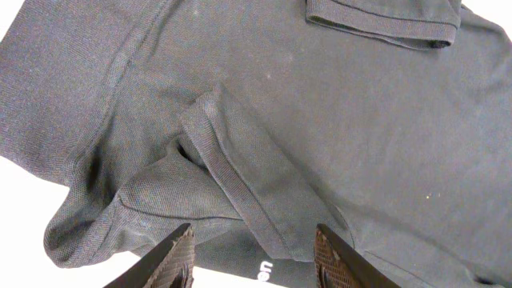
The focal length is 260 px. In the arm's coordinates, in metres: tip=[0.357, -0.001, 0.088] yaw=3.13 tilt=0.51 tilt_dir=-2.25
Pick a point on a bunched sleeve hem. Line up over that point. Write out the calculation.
Bunched sleeve hem: pixel (233, 171)
Where the gripper would land: (216, 190)
Error right in the picture ~ 0.014 m
Error up in the picture ~ 0.009 m
Picture right, in the arm's axes = (cos(yaw), sin(yaw)) = (cos(3.13), sin(3.13)) = (-1.000, 0.012)
Picture up, in the arm's axes = (-sin(yaw), cos(yaw)) = (-0.012, -1.000)
Move = error right * picture right + error up * picture up = 0.014 * (-1.000, 0.012) + 0.009 * (-0.012, -1.000) = (-0.014, -0.009) m
Target = tip + move = (0.357, -0.001) + (-0.014, -0.009) = (0.343, -0.010) m
Length of the move = sqrt((-0.014)**2 + (-0.009)**2) = 0.017 m
Lined up before the move (within 0.02 m)? 0.017 < 0.02, so yes
